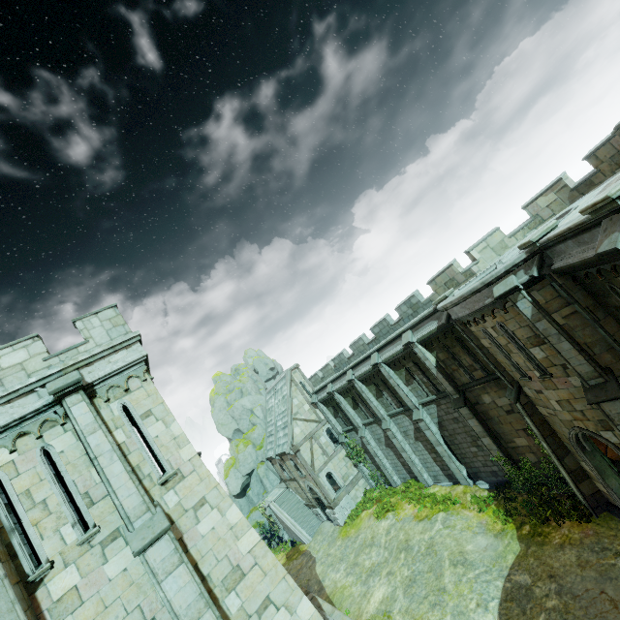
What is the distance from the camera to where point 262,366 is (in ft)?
209

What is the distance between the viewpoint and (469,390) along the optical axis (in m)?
17.5

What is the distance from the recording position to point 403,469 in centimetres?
2452

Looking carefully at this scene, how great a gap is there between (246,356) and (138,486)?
199 feet

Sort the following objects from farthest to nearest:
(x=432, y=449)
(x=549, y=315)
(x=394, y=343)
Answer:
1. (x=432, y=449)
2. (x=394, y=343)
3. (x=549, y=315)

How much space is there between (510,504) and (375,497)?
12.3 metres

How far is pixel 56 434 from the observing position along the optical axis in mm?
8102

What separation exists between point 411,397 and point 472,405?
3.98 metres

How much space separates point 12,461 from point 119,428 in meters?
2.26

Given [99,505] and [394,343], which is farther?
[394,343]

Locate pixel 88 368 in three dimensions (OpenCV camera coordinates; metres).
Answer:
(-6.33, 1.68, 8.87)

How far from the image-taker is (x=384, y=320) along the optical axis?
24719mm

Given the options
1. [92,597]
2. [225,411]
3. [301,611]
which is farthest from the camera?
[225,411]

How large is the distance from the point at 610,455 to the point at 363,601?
14769mm

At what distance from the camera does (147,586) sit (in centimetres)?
732

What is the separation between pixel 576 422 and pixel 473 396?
19.8 feet

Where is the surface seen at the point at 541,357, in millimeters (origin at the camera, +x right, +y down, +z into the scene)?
(8455, 1755, 11344)

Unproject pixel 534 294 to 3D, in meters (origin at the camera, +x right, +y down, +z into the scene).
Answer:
(7.62, -0.54, 10.53)

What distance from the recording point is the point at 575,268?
8.88 metres

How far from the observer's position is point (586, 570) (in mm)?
11188

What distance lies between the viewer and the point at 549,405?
1224 centimetres

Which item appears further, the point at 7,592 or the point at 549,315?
the point at 549,315

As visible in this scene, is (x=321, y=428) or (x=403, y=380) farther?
(x=321, y=428)
